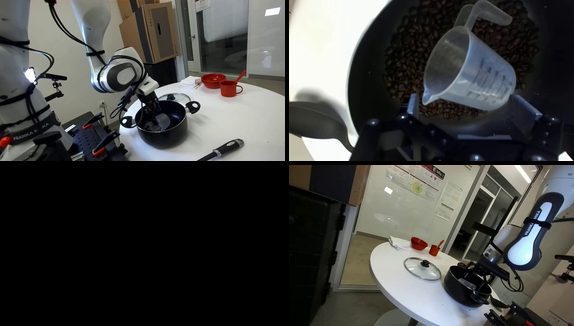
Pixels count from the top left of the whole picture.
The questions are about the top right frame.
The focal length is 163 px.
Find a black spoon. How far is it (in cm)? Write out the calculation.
Pixel: (315, 121)
Edges: (317, 138), (327, 105)
Size in the image = √((327 - 317)² + (138 - 105)²) = 34 px
Actual size ≈ 4.9 cm
Depth = focal length · actual size / size in the image = 163 · 4.9 / 34 = 23.5 cm
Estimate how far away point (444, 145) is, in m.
0.082
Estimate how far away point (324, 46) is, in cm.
21.0
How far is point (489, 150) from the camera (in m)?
0.085
